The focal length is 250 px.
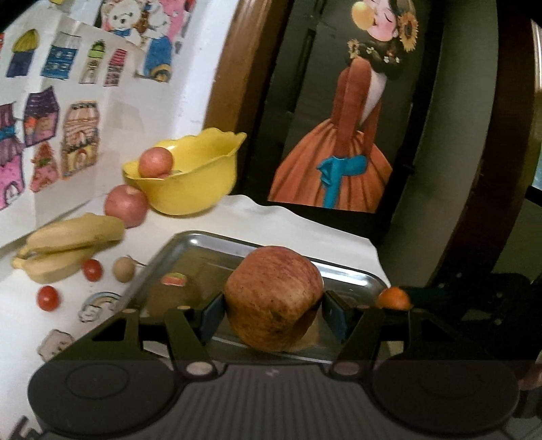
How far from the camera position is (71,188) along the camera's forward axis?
0.867 feet

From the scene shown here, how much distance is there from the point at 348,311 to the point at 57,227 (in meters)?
0.274

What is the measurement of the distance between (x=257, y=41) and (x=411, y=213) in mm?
1293

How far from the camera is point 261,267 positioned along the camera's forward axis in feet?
0.462

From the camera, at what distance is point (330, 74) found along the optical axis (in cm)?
73.7

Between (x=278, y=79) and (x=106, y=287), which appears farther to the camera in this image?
(x=278, y=79)

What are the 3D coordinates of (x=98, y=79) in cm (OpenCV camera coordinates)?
(-24.7, -22.4, 23.7)

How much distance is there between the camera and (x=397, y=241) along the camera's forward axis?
1450 millimetres

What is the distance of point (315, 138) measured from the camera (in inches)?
33.42

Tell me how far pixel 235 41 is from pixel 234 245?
480 mm

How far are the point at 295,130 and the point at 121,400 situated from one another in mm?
869

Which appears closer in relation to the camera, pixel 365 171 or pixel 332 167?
pixel 332 167

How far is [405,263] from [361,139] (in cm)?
79.4

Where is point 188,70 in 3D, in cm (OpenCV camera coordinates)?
(-20.1, -39.5, 47.7)

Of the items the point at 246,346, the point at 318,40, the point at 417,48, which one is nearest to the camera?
the point at 246,346

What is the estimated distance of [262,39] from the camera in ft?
1.561

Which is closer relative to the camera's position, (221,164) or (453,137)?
(221,164)

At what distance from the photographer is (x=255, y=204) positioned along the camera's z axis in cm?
56.8

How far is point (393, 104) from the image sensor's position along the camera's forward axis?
0.908 m

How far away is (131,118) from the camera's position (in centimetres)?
36.0

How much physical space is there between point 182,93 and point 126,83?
0.720ft

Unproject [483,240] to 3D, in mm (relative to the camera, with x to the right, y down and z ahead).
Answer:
(733, 12, 646)

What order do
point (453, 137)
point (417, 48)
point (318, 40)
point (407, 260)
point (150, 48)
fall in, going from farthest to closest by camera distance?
point (407, 260) → point (453, 137) → point (417, 48) → point (318, 40) → point (150, 48)
